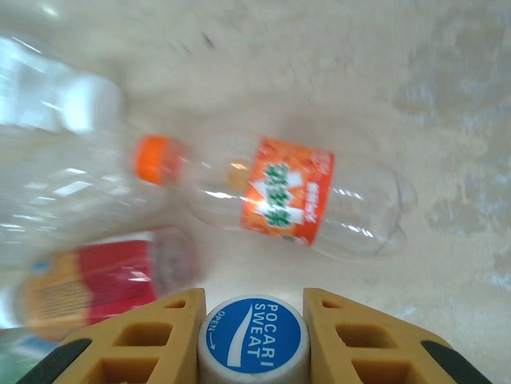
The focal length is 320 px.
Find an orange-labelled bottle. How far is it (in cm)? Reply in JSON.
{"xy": [287, 200], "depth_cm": 16.2}
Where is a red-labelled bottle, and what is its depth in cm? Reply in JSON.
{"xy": [96, 276], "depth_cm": 18.0}
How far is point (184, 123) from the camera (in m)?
0.23
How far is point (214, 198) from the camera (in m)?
0.18
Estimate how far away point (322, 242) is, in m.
0.17
